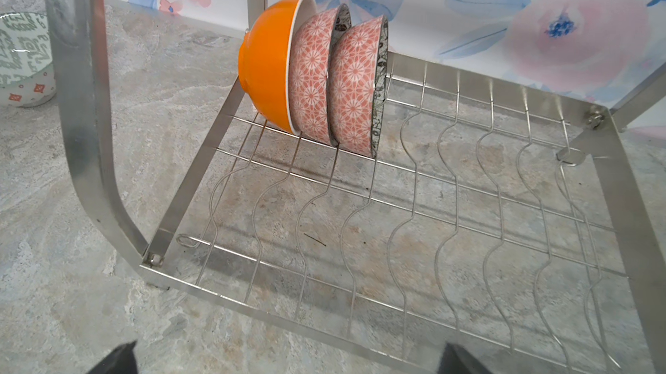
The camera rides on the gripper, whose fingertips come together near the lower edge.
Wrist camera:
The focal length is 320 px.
In the image seen by the wrist camera, must the arm shift upward or downward to aim at the orange bowl at [269, 56]? Up.
From the jaws, how far left or right is the orange bowl at [269, 56]? 1.2 cm left.
How far past the fingertips, in the pointing direction, is the orange bowl at [269, 56]? Around 20.9 cm.
